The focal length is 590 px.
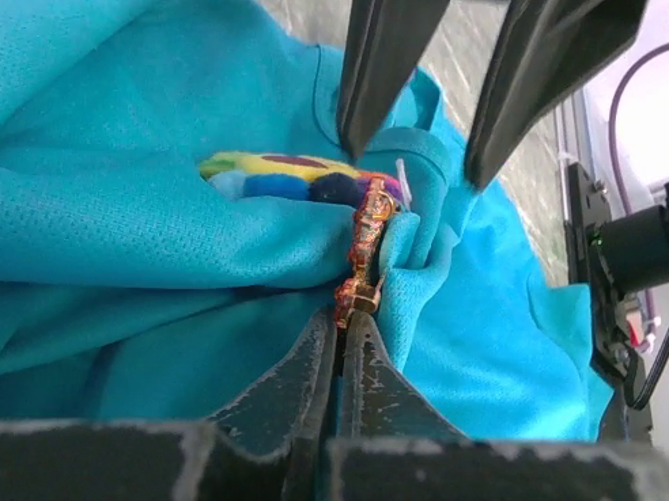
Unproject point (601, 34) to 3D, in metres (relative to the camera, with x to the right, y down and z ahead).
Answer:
(0.076, -0.061, 0.162)

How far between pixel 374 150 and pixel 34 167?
10.3 cm

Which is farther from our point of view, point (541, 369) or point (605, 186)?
point (605, 186)

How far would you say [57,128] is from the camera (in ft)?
0.548

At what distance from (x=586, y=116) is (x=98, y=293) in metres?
0.625

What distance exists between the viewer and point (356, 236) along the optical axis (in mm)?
143

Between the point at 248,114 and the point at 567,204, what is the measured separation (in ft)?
1.136

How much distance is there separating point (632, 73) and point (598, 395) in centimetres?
43.9

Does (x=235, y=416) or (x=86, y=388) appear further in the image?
(x=86, y=388)

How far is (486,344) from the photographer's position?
0.262 meters

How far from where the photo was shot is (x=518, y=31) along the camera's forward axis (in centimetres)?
12.6

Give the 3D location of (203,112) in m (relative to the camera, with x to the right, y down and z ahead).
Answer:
(-0.047, -0.050, 0.215)

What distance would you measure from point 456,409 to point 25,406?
156 millimetres

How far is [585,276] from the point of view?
0.442m

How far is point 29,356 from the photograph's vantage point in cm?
13.4

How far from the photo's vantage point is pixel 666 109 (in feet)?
2.227

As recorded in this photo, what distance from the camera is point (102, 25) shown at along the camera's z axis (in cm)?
17.6

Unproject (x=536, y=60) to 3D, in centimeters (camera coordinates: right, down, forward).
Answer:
(4.7, -4.4, 13.2)

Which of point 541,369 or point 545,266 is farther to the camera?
point 545,266

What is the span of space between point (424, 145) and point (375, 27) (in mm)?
65

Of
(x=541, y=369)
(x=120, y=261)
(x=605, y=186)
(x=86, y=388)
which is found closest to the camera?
(x=120, y=261)

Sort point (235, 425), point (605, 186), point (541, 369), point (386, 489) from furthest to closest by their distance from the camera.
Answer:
point (605, 186) > point (541, 369) > point (235, 425) > point (386, 489)

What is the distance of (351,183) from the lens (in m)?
0.166
